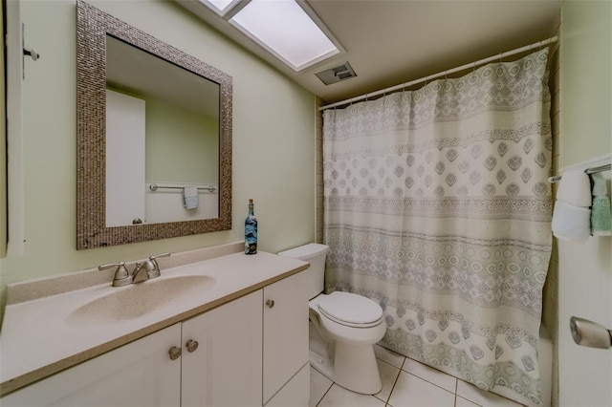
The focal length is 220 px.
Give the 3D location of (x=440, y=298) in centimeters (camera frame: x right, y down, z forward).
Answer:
(92, 65, 150)

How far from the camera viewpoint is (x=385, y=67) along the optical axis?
5.32 ft

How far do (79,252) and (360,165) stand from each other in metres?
1.77

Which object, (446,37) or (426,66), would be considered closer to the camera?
(446,37)

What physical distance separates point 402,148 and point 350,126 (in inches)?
19.8

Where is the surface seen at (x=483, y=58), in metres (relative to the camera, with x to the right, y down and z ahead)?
(1.23, -1.01, 1.52)

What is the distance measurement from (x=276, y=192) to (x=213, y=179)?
497 millimetres

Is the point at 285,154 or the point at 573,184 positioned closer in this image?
the point at 573,184

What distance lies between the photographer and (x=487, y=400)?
1285mm

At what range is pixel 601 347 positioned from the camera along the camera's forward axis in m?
0.48

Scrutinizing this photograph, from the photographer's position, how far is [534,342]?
122cm

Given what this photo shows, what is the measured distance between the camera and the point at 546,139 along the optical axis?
122 centimetres

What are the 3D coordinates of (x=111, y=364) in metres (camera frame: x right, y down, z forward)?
(-0.49, 0.41, 0.55)

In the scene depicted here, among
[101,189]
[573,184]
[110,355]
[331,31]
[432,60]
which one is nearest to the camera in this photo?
[110,355]

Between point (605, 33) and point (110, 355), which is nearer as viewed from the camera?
point (110, 355)

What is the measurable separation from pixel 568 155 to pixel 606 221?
0.65m

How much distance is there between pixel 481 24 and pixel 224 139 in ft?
5.24

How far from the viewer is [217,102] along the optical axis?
4.23 feet

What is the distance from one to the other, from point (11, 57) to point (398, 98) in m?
1.89

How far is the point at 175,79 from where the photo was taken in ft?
3.71

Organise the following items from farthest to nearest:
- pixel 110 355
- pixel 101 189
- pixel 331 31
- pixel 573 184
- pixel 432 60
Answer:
pixel 432 60 → pixel 331 31 → pixel 101 189 → pixel 573 184 → pixel 110 355

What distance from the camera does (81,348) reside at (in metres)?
0.52

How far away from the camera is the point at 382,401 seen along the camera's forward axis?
128 cm
